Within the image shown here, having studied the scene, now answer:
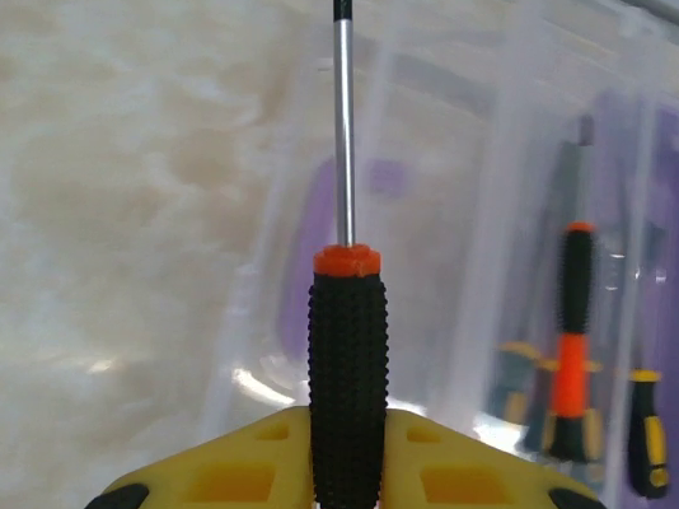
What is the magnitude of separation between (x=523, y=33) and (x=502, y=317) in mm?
206

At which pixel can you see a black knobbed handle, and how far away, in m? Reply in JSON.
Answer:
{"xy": [349, 388], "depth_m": 0.080}

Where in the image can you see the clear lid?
(455, 197)

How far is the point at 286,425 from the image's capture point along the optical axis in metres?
0.08

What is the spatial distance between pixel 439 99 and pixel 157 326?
224 mm

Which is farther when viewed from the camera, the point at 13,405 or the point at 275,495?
the point at 13,405

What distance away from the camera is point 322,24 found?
31.0 centimetres

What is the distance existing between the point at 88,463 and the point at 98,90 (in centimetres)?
19.0

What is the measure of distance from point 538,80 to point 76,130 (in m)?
0.30

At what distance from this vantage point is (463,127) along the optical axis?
33.3cm

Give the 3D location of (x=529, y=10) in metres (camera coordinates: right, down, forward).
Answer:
(0.141, -0.180, 0.365)

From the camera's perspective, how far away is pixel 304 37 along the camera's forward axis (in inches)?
12.01

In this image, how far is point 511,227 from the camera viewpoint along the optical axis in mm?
335

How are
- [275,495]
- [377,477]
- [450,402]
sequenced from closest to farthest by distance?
1. [275,495]
2. [377,477]
3. [450,402]

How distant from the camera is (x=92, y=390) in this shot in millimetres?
248

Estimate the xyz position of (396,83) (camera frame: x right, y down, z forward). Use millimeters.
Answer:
(37, -110, 321)

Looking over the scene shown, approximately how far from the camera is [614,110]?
0.38 meters

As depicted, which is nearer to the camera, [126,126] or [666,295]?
[126,126]

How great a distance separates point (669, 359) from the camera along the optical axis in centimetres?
35.0
